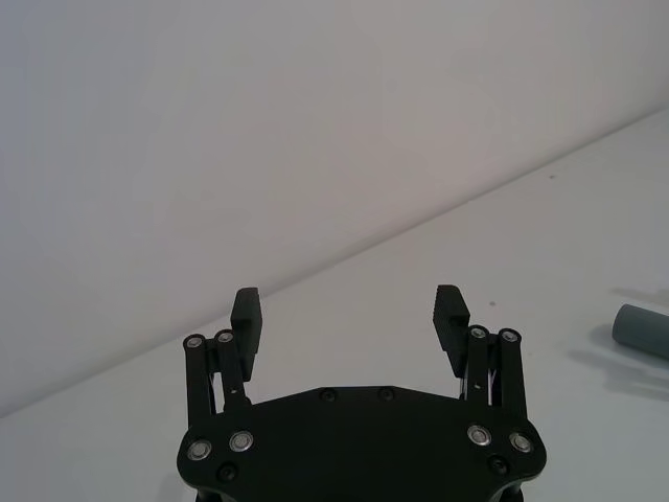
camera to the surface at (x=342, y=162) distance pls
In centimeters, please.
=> That's 44.4 centimeters.
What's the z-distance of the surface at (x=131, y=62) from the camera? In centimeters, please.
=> It's about 30.8 centimeters away.
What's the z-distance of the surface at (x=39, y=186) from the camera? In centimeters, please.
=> 31.4 centimeters, roughly.
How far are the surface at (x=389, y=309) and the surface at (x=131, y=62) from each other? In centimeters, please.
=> 29.3 centimeters or so.
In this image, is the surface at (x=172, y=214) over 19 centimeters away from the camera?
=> yes
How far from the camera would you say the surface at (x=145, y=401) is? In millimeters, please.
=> Roughly 343 millimeters from the viewpoint.
